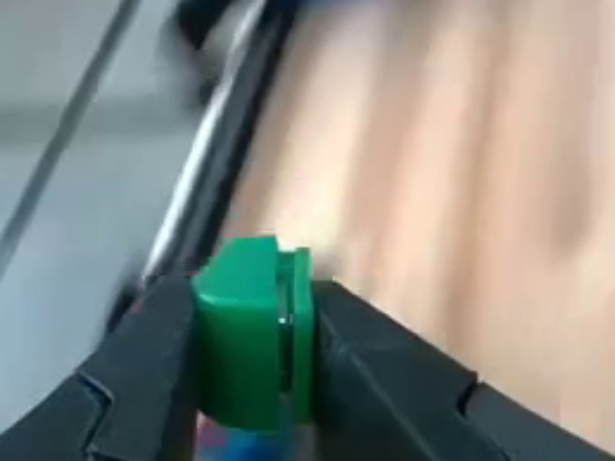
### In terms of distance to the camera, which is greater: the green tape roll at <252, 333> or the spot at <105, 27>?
spot at <105, 27>

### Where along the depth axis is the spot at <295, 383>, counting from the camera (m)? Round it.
0.10

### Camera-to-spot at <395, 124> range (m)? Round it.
0.42

